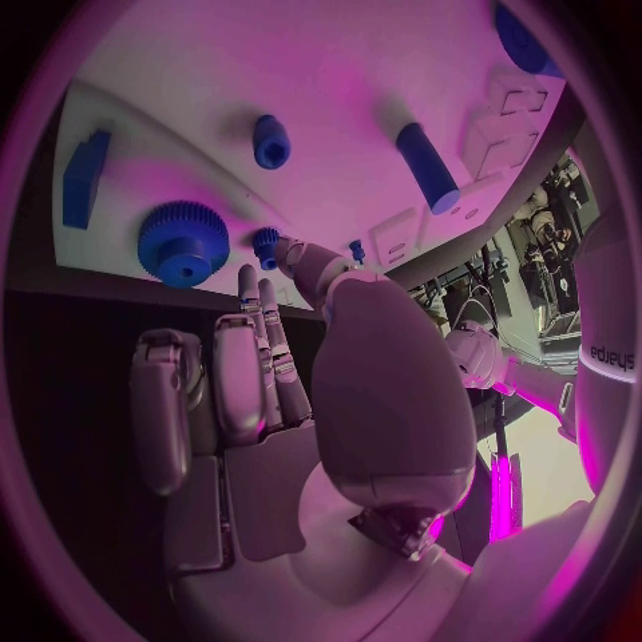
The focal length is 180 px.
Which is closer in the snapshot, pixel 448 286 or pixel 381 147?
pixel 381 147

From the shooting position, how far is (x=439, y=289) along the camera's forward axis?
1.16 metres

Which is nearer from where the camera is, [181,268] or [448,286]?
[181,268]

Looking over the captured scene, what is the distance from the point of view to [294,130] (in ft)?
0.20

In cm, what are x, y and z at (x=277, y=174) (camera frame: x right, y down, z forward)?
(-2.0, -5.9, 7.9)

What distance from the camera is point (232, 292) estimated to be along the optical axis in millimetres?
194

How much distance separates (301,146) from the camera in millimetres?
71

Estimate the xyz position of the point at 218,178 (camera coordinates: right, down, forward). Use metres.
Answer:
(-0.052, -0.061, 0.077)

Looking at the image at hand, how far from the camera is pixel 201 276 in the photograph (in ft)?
0.36

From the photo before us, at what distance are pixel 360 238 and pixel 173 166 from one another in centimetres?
16.8

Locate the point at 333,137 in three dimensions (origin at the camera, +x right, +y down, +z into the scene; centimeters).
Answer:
(0.9, -7.1, 7.0)

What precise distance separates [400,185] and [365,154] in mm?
50

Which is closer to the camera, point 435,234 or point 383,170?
point 383,170

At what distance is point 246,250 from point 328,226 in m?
0.07

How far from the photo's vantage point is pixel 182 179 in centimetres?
6.6

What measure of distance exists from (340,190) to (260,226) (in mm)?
61

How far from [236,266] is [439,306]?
66.26 inches

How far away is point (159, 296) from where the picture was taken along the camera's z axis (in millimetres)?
147

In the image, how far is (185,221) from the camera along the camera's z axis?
0.258ft

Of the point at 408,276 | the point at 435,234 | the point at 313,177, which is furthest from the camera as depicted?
the point at 408,276

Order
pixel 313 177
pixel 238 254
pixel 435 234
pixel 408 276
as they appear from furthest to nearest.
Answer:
pixel 408 276 → pixel 435 234 → pixel 238 254 → pixel 313 177

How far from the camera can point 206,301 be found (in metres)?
0.20

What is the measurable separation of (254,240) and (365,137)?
96 mm
